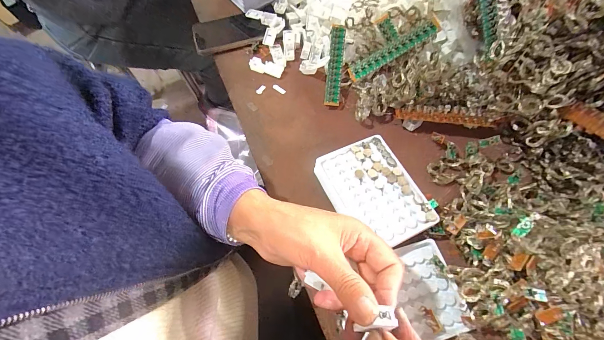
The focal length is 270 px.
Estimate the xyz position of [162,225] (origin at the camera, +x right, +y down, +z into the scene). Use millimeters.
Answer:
(-116, 46, 228)

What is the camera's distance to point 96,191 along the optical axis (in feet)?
0.638

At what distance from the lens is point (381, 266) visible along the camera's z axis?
226mm

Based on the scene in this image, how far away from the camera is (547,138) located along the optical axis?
34.2cm

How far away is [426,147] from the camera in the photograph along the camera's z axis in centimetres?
38.6

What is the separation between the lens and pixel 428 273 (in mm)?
306

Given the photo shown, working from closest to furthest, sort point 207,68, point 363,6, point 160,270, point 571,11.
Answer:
1. point 160,270
2. point 571,11
3. point 363,6
4. point 207,68

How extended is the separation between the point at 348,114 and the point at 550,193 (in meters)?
0.265

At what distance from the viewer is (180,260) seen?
23.9 cm

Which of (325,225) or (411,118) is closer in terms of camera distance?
(325,225)

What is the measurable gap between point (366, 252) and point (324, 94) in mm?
266

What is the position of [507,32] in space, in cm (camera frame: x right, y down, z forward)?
(24.3, -16.3, 32.6)

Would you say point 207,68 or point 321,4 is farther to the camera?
point 207,68

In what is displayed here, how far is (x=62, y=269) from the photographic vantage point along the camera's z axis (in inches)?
6.68

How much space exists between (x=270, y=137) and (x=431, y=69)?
0.235 m

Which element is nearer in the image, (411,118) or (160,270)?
(160,270)

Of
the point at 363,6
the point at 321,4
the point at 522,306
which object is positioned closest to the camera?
the point at 522,306

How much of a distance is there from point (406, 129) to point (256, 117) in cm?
22.1

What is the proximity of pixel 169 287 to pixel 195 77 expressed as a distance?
1.109 meters

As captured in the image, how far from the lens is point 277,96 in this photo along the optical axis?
43.5cm

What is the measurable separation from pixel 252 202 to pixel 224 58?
328mm

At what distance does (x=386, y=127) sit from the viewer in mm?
405

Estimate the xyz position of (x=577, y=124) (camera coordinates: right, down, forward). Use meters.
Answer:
(0.342, -0.056, 0.343)
